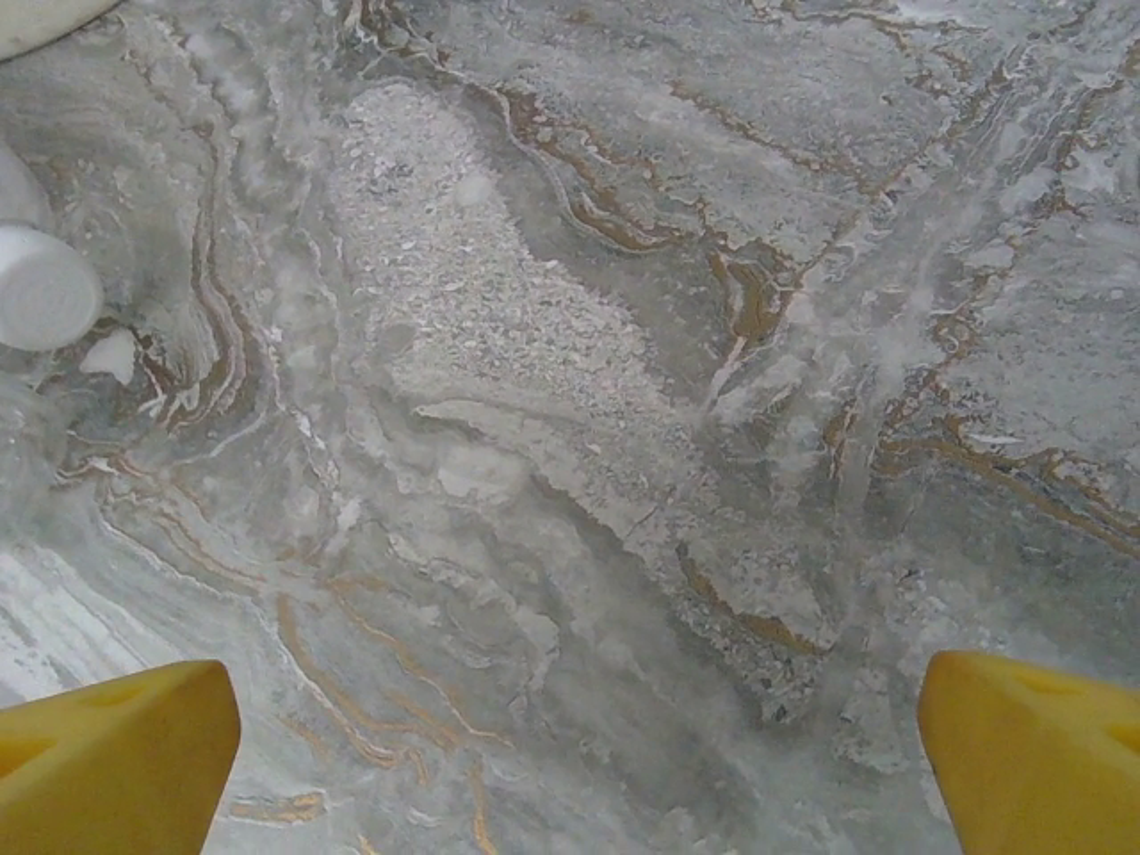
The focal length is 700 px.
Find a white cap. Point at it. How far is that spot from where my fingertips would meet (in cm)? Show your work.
Where the fingertips would meet: at (580, 691), depth ≈ 9.3 cm
White cap: at (48, 285), depth ≈ 18.7 cm
Ahead = object depth − fingertip depth = 18.7 − 9.3 = 9.4 cm
Right of the fingertips ≈ -14.4 cm
Down from the fingertips ≈ -7.4 cm
Distance = √(ahead² + right² + down²) = √(9.4² + (-14.4)² + (-7.4)²) = 18.7 cm
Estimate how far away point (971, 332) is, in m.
0.171
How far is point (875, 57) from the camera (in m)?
0.205
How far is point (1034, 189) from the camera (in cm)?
18.1
